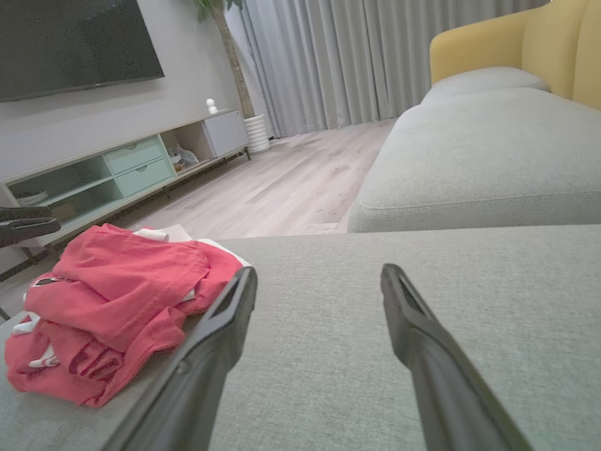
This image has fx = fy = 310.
(1) How far off is the low cabinet at (121, 175) from whoever took this picture, in meters? Reply in plain English.
Solution: Its depth is about 2.02 metres.
(2) Estimate the real-world distance between the low cabinet at (121, 175) and the spot at (231, 18). Measure in meters. Reply in plain English.
Solution: My estimate is 2.42 metres.
(3) Depth of the spot at (556, 109) minus depth of the spot at (414, 308), in meters? Reply in plain English.
Solution: 0.62 metres farther.
(4) Which is closer to the camera if you compare the spot at (64, 371) and the spot at (450, 21)? Reply in plain English.
Solution: That would be the spot at (64, 371).
